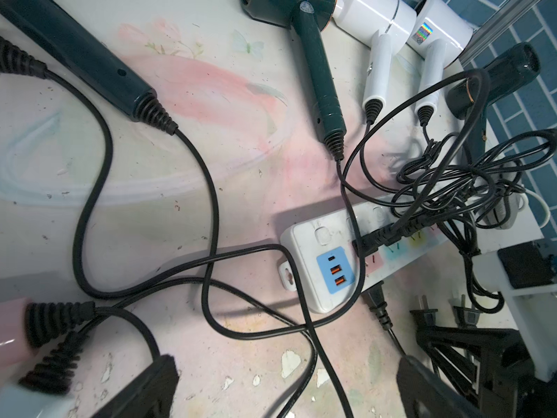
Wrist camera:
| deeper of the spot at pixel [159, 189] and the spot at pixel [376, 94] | the spot at pixel [376, 94] |
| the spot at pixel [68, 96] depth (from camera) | 0.20 m |
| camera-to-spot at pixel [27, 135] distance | 0.19 m |
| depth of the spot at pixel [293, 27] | 0.32 m |
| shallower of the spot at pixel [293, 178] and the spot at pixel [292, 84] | the spot at pixel [293, 178] |
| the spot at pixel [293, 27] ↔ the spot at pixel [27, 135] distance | 0.30 m |
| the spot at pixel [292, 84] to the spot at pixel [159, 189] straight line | 0.21 m |
